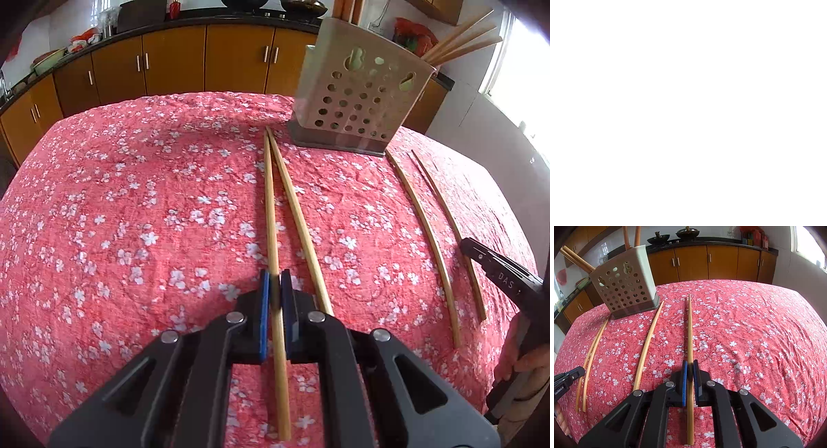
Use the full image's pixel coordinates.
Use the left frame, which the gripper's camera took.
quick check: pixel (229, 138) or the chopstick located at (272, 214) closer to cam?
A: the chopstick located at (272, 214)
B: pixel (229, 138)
A: the chopstick located at (272, 214)
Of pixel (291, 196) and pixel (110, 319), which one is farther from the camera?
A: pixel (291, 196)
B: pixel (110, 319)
A: pixel (291, 196)
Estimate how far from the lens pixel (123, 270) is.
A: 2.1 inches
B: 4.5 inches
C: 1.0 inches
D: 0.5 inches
B: 4.5 inches
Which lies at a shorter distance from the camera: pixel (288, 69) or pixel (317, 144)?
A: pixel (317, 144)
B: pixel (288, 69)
A: pixel (317, 144)
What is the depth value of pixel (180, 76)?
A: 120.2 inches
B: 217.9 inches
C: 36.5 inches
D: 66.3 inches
C: 36.5 inches
